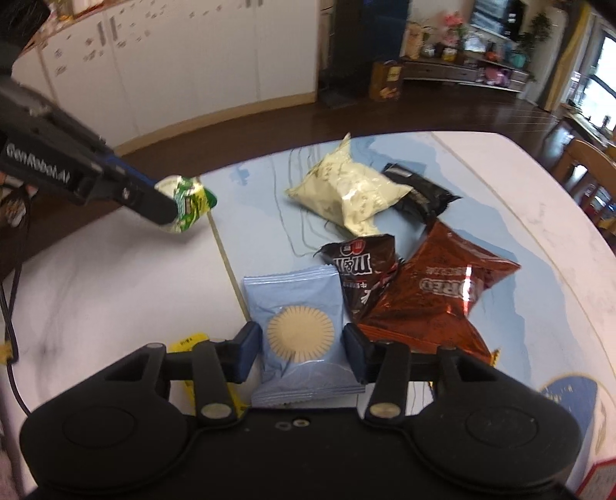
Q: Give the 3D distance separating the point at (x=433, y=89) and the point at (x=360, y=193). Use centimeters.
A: around 287.0 cm
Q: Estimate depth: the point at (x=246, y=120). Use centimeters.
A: around 167.6 cm
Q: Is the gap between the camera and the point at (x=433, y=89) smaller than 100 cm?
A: no
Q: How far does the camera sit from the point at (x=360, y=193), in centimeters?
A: around 20.5 cm
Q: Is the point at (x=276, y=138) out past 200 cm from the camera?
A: no
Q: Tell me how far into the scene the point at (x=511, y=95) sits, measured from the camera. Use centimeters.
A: around 268.2 cm
